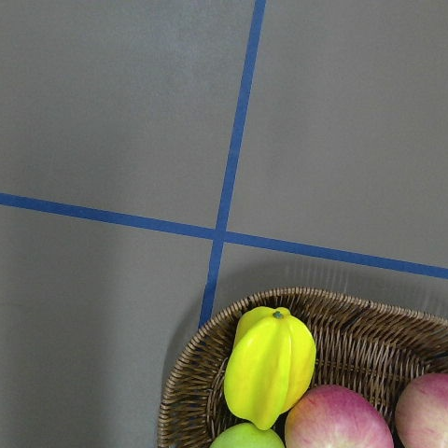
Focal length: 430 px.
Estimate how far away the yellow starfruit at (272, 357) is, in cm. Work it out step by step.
Real span ~ 10.0 cm
Edges: (255, 425), (286, 308)
Span in the image = sqrt((286 - 255)**2 + (425 - 308)**2) = 121 px
Distance = focal length * real span / span in the image = 430 * 10.0 / 121 = 35.5 cm
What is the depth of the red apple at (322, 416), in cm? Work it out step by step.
Real span ~ 7.4 cm
Edges: (287, 416), (382, 416)
Span in the image = 382 - 287 = 95 px
Distance = focal length * real span / span in the image = 430 * 7.4 / 95 = 33.5 cm
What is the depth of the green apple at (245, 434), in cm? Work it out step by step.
Real span ~ 4.9 cm
Edges: (218, 434), (277, 434)
Span in the image = 277 - 218 = 59 px
Distance = focal length * real span / span in the image = 430 * 4.9 / 59 = 35.7 cm
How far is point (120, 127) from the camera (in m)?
0.39
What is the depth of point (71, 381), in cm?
38.3
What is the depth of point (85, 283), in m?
0.39
